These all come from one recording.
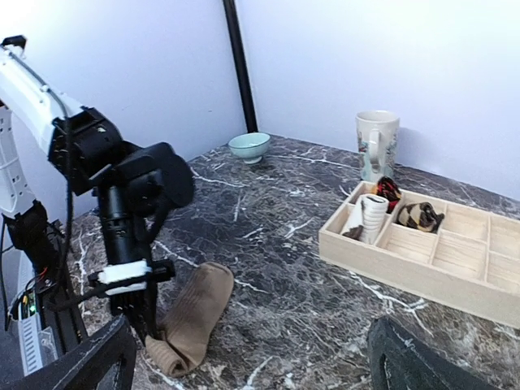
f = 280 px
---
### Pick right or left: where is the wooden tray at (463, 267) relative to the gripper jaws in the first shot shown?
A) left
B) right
B

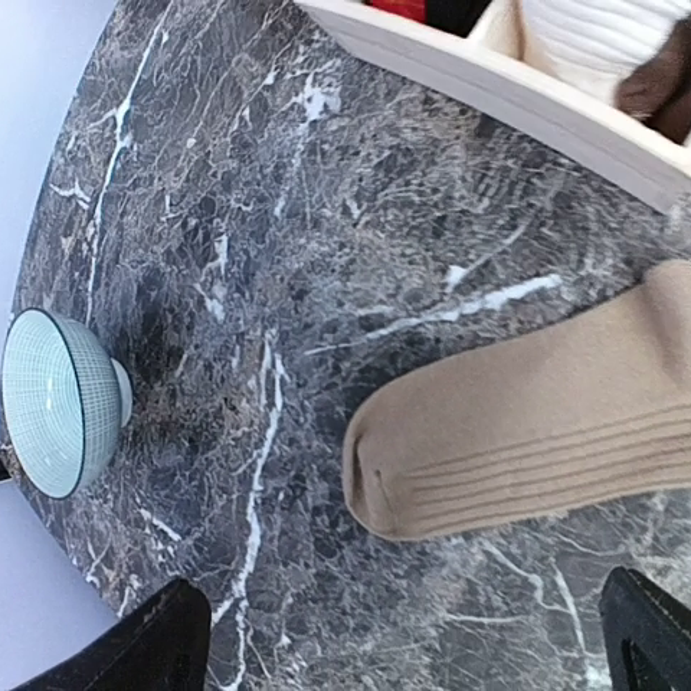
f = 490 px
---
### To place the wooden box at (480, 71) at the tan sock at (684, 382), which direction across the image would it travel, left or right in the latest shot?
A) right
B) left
A

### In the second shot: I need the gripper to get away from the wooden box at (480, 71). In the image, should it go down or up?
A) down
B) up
A

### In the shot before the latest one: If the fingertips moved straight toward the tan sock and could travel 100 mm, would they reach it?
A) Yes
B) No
B

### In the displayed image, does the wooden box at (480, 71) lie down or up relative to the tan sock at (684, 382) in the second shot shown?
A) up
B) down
A

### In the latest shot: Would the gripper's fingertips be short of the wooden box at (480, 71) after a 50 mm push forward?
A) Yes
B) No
A

